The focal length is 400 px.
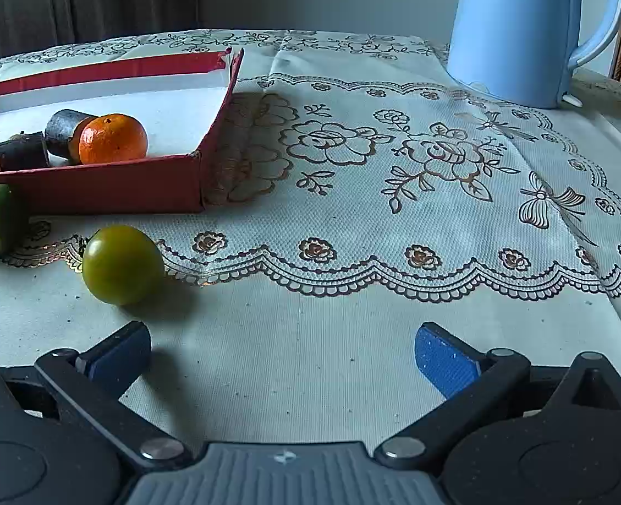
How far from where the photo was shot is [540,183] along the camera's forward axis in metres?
0.248

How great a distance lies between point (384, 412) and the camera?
136 mm

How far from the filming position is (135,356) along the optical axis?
0.378ft

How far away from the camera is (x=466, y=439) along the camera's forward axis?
0.059 metres

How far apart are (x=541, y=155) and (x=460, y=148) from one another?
0.249ft

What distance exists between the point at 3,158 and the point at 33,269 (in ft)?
0.280

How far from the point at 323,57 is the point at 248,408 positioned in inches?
16.34

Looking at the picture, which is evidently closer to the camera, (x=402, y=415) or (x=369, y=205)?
(x=402, y=415)

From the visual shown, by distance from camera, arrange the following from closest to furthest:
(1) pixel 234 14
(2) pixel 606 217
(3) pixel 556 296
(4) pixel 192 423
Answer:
(4) pixel 192 423, (3) pixel 556 296, (2) pixel 606 217, (1) pixel 234 14

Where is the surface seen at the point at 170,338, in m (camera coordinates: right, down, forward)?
(-0.055, 0.034, 0.153)

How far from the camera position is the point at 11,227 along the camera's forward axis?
17.6 centimetres

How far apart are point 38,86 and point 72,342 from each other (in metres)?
0.313

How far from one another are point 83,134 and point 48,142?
0.044 meters

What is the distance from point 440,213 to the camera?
0.225m

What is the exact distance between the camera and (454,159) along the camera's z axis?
0.269 metres

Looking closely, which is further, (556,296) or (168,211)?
(168,211)

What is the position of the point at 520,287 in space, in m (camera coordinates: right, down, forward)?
(0.103, 0.018, 0.183)

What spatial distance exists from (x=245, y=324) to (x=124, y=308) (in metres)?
0.053

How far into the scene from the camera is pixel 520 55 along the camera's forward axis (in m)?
0.355

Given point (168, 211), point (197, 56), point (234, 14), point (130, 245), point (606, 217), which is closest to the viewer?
point (130, 245)

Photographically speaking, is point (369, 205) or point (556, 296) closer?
point (556, 296)

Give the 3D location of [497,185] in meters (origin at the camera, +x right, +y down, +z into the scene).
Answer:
(0.124, -0.043, 0.250)

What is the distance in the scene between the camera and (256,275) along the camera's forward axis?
18.2 centimetres
